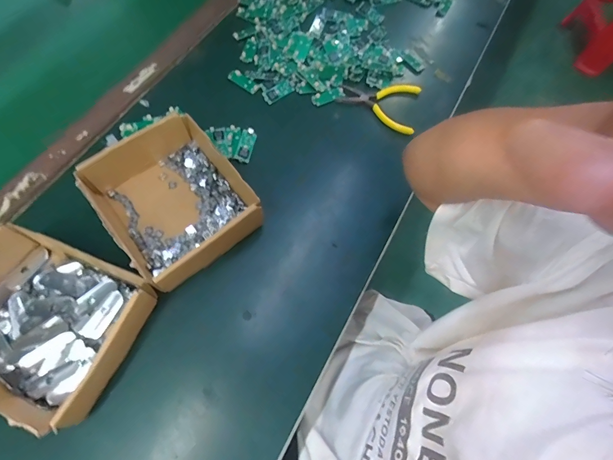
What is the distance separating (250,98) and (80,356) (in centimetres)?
38.2

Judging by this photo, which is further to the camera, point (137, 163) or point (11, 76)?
point (11, 76)

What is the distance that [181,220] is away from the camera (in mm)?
420

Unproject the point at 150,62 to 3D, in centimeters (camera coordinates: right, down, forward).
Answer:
(-23.3, -25.0, 52.0)

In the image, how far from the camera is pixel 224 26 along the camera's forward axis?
55.6 cm

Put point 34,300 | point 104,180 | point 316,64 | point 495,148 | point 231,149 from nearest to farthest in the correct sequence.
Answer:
1. point 495,148
2. point 34,300
3. point 104,180
4. point 231,149
5. point 316,64

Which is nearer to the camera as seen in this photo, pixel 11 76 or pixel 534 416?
pixel 534 416

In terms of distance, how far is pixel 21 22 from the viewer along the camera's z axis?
21.77 inches

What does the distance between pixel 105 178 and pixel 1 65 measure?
293mm

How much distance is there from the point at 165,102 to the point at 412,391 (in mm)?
472

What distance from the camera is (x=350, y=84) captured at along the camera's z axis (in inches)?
20.58

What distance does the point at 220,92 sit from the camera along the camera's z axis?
0.511 m

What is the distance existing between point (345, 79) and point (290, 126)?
0.122 metres

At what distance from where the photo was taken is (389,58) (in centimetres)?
52.9

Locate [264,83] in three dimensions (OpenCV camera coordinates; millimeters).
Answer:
(-62, -214, 511)

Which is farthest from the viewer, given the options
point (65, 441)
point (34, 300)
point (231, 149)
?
point (231, 149)

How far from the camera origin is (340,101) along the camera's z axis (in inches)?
20.17

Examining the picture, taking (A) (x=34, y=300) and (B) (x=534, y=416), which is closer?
(B) (x=534, y=416)

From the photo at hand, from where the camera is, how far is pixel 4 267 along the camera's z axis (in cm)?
36.4

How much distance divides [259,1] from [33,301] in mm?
535

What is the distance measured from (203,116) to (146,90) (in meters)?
0.094

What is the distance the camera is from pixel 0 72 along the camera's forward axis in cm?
50.6

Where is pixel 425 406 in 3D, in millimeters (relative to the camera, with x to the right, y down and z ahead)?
(100, 147, 292)
